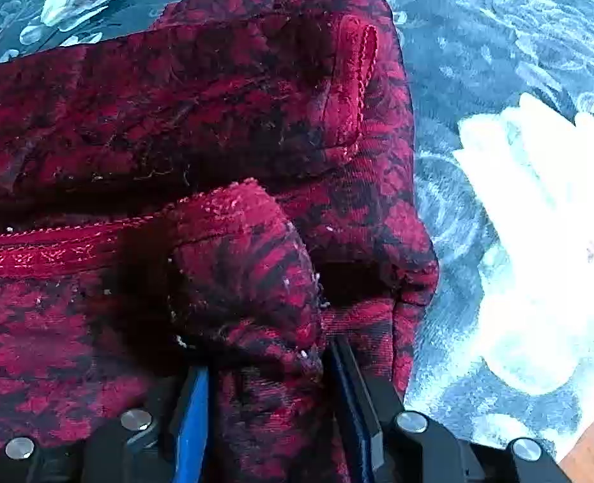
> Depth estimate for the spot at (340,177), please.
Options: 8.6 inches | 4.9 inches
4.9 inches
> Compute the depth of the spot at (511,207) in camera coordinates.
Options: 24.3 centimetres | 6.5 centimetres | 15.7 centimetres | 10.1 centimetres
15.7 centimetres
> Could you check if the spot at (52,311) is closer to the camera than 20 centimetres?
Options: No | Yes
Yes
